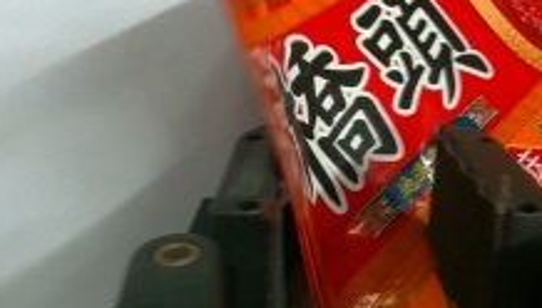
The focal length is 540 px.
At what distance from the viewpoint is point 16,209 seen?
0.095 m

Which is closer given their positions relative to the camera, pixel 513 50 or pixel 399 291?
pixel 399 291

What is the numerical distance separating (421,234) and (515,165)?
0.023 metres

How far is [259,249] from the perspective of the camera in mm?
74

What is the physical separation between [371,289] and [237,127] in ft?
0.144

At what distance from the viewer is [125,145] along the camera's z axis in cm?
10.5

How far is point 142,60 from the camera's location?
113mm

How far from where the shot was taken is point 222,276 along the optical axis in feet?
0.218

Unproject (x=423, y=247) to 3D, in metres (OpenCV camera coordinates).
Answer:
(0.027, 0.017, 0.094)

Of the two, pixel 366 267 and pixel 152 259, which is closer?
pixel 152 259

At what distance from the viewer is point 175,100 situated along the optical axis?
11.2 cm

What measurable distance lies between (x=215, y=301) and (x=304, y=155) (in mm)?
39

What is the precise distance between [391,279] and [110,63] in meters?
0.069

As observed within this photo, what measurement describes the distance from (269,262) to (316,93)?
37 mm

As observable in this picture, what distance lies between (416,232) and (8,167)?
7.3 centimetres

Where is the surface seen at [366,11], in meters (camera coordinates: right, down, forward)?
(0.020, -0.030, 0.111)

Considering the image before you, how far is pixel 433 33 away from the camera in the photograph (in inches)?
4.81

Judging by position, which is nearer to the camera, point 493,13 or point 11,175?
point 11,175

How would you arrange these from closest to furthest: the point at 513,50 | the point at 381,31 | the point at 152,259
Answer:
the point at 152,259 → the point at 381,31 → the point at 513,50

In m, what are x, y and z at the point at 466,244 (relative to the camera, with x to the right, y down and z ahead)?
(0.029, 0.014, 0.078)

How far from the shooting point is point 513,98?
0.376ft

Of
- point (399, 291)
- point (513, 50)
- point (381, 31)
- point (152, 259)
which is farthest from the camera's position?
point (513, 50)

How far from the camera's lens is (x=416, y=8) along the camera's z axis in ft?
0.408
